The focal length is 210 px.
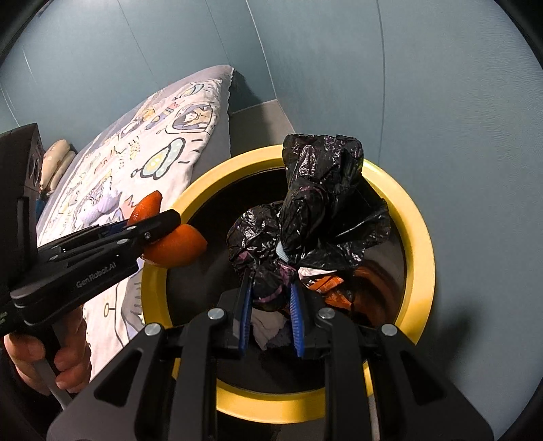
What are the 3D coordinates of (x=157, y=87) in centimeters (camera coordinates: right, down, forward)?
(-91.3, -106.7, 124.1)

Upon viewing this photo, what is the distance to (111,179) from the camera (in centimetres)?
51.1

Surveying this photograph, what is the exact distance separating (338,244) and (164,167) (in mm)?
441

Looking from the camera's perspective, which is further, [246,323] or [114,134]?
[114,134]

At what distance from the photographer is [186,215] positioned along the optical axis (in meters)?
0.23

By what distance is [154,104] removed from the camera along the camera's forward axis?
870 mm

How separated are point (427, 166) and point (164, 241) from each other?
276mm

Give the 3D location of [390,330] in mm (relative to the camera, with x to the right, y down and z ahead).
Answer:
(46, 43, 63)

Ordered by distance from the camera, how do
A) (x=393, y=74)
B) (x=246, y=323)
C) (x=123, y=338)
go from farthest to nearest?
(x=123, y=338)
(x=393, y=74)
(x=246, y=323)

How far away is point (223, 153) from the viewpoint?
577 mm

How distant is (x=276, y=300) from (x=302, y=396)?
82mm

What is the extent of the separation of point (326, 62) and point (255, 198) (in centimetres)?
34.5

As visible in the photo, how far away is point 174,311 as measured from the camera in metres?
0.18

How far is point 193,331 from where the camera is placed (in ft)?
0.21

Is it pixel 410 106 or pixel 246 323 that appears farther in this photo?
pixel 410 106

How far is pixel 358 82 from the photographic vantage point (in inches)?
10.29

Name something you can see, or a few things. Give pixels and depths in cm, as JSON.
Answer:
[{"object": "crumpled black plastic bag", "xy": [316, 221], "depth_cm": 10.4}]

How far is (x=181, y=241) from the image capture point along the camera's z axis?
0.515 ft
